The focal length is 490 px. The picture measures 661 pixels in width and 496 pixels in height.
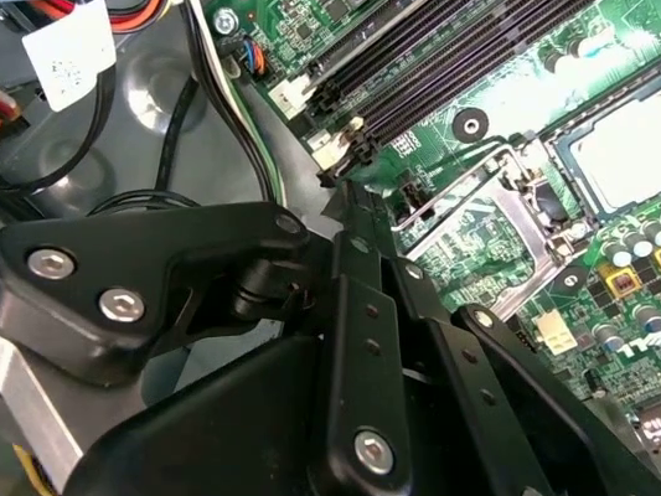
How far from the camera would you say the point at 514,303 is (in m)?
0.186

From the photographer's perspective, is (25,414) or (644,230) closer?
(25,414)

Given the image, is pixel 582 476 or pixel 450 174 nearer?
pixel 582 476

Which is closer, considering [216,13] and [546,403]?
[546,403]

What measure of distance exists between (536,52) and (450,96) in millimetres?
29

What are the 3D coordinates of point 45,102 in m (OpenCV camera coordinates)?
(-0.103, -0.053, 0.173)

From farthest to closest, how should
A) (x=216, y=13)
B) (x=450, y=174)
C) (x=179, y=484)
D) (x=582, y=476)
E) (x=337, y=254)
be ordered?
1. (x=450, y=174)
2. (x=216, y=13)
3. (x=337, y=254)
4. (x=582, y=476)
5. (x=179, y=484)

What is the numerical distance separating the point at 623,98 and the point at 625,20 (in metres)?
0.023

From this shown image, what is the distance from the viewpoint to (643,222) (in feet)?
0.584

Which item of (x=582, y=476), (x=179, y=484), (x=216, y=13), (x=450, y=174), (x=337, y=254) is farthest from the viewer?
(x=450, y=174)

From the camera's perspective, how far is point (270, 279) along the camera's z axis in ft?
0.360

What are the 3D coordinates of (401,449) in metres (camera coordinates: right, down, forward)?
(0.010, 0.028, 0.067)

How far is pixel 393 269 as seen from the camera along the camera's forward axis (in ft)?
0.402

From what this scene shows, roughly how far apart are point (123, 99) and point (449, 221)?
0.408 ft

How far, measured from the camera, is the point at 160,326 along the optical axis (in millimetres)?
73

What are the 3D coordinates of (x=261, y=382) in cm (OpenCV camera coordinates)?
(-1.1, 2.1, 7.5)

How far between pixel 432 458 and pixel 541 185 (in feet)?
0.401

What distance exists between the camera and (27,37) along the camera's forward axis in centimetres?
7.6

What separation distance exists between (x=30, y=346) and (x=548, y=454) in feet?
0.305

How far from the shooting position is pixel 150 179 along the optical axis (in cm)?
19.0

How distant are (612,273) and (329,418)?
15.6cm

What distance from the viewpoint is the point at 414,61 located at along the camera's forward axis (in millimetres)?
154

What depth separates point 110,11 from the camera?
0.123 m
